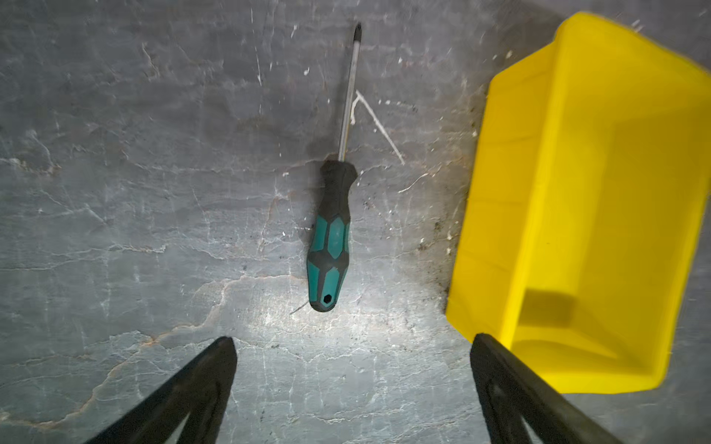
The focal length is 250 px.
If the bin at pixel <588, 193> were knocked straight sideways toward the closer of the photo's left and right edges, which edge would it head for, right or left?
right
Mirror this picture across its horizontal midline: is the bin at pixel <588, 193> now left or right of centre?
right
